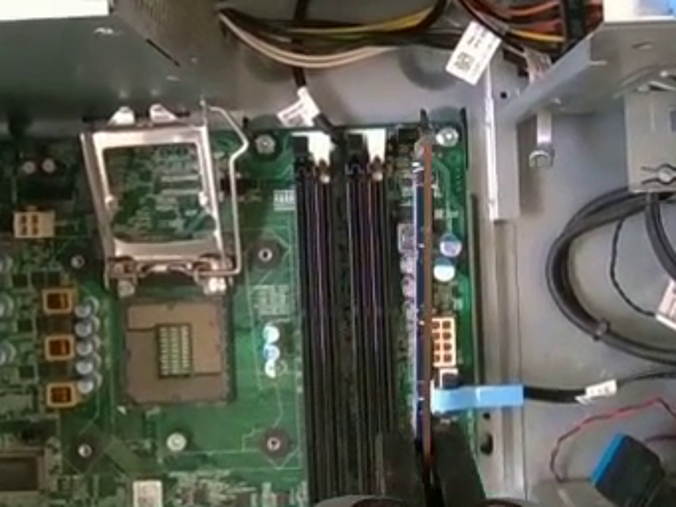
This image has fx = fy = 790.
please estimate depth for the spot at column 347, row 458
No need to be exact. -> 12 inches
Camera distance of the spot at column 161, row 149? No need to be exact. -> 12 inches
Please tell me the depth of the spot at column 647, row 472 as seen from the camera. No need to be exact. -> 11 inches
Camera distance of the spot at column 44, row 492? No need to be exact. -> 13 inches
